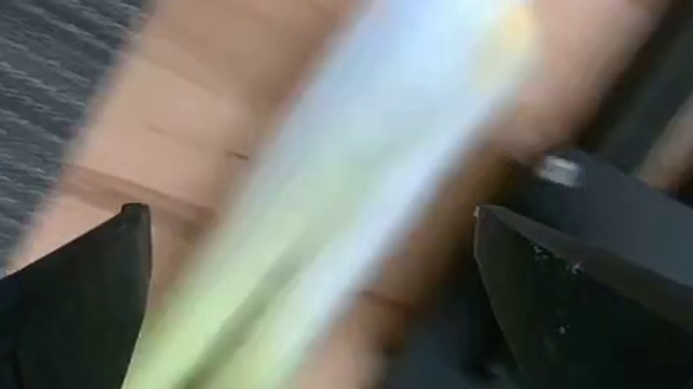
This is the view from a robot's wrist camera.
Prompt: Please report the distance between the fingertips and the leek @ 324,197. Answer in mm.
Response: around 56 millimetres

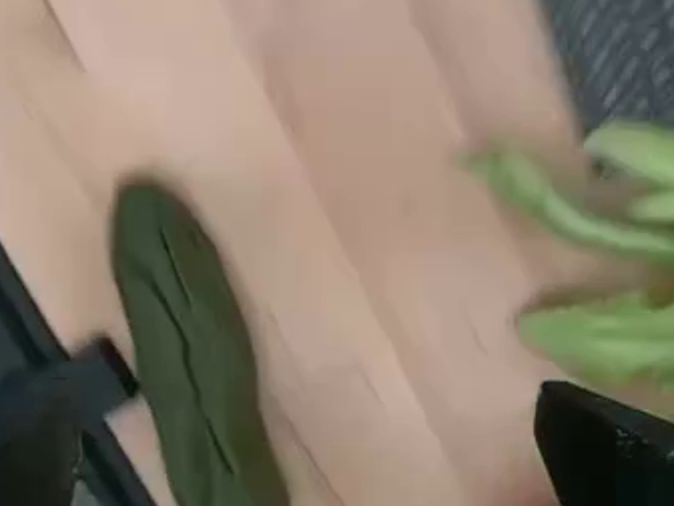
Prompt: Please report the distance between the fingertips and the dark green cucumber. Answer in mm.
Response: around 97 millimetres

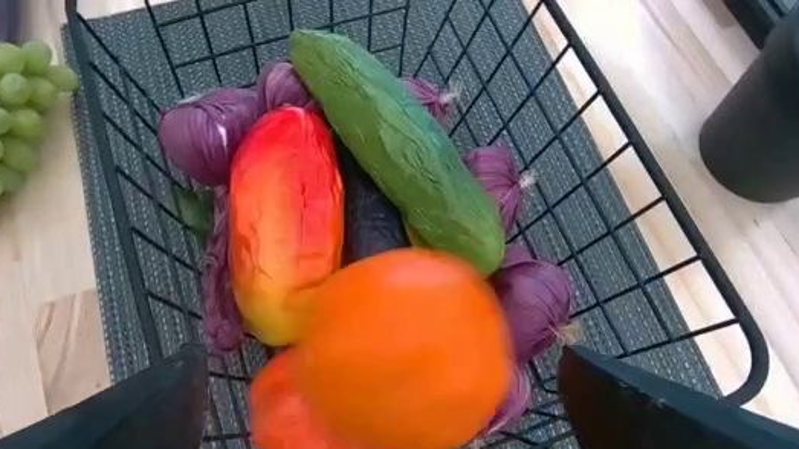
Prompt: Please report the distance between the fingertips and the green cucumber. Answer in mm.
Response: around 142 millimetres

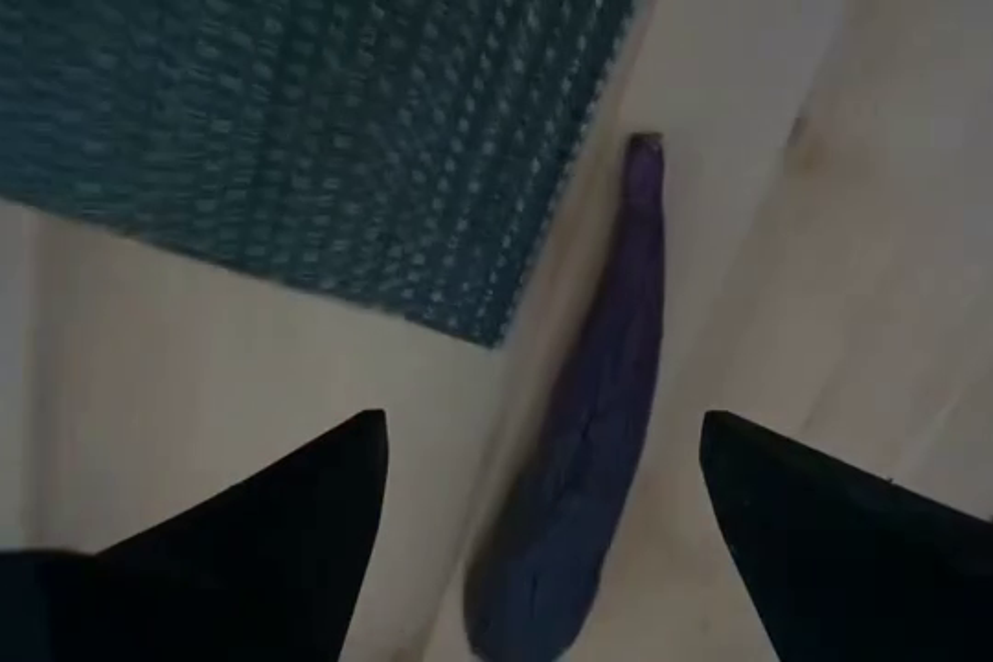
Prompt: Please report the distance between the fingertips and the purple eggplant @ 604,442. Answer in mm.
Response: around 70 millimetres

